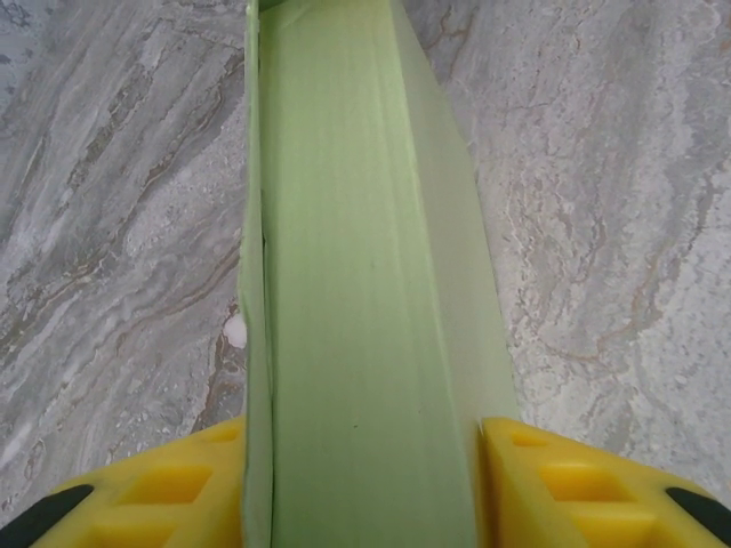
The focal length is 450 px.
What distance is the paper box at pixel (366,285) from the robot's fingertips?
0.035 m
